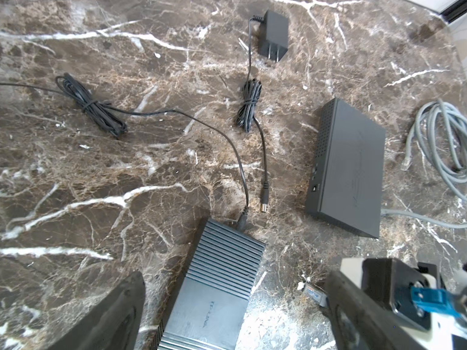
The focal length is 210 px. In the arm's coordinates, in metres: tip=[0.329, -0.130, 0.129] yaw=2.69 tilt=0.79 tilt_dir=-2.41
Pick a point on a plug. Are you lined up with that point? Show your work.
Plug: pixel (273, 30)
Going straight down, the gripper lands at: (194, 256)
Offset right in the image ≈ 0.093 m
Offset up in the image ≈ 0.257 m
Image right, in the arm's axes = (cos(yaw), sin(yaw)) = (cos(2.69), sin(2.69)) = (-0.900, 0.436)
Image up, in the arm's axes = (-sin(yaw), cos(yaw)) = (-0.436, -0.900)
Move = offset right * image right + offset up * image up = 0.093 * (-0.900, 0.436) + 0.257 * (-0.436, -0.900) = (-0.196, -0.191) m
Target = tip + move = (0.329, -0.130) + (-0.196, -0.191) = (0.133, -0.321) m
Length of the move = sqrt((-0.196)^2 + (-0.191)^2) = 0.274 m
Lined up (within 0.02 m)? 0.274 >= 0.02, so no
